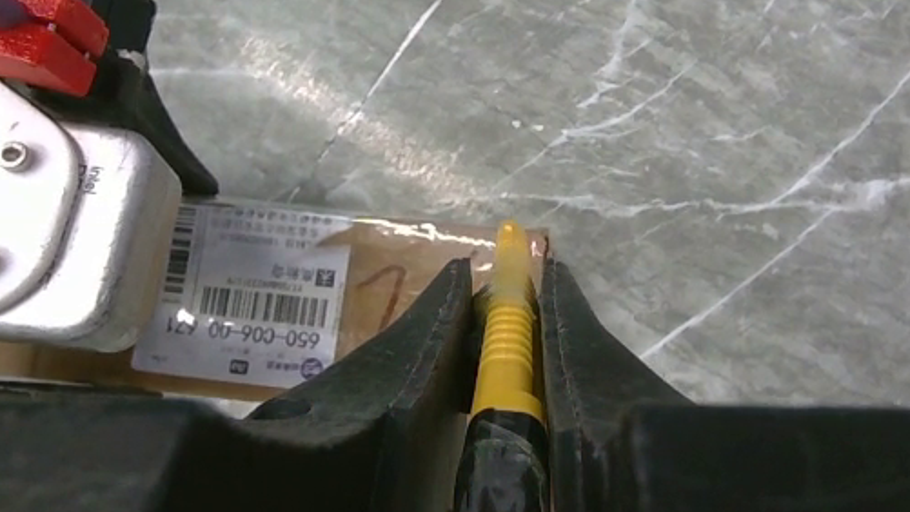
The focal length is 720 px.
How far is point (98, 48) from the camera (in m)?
0.136
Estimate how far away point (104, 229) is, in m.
0.132
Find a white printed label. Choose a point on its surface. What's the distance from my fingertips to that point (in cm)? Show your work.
Where the fingertips would meet: pixel (505, 278), depth ≈ 14.9 cm
White printed label: pixel (253, 289), depth ≈ 26.6 cm
Ahead = object depth - fingertip depth = 26.6 - 14.9 = 11.7 cm
Right of the fingertips ≈ -9.8 cm
Down from the fingertips ≈ 1.9 cm
Total distance = sqrt(ahead^2 + right^2 + down^2) = sqrt(11.7^2 + (-9.8)^2 + 1.9^2) = 15.4 cm
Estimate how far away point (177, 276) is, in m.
0.266
